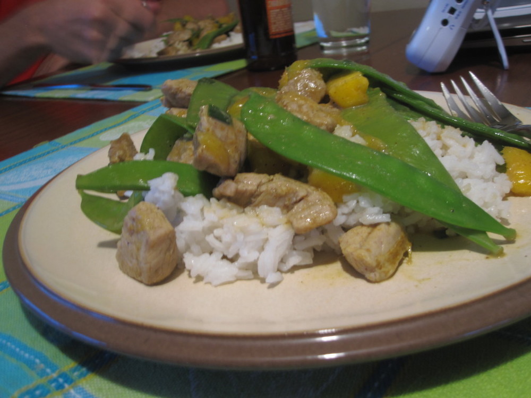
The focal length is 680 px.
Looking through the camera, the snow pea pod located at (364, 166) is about twenty-two centimetres away.
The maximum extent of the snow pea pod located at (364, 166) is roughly ten centimetres.
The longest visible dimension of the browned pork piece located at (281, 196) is four centimetres.
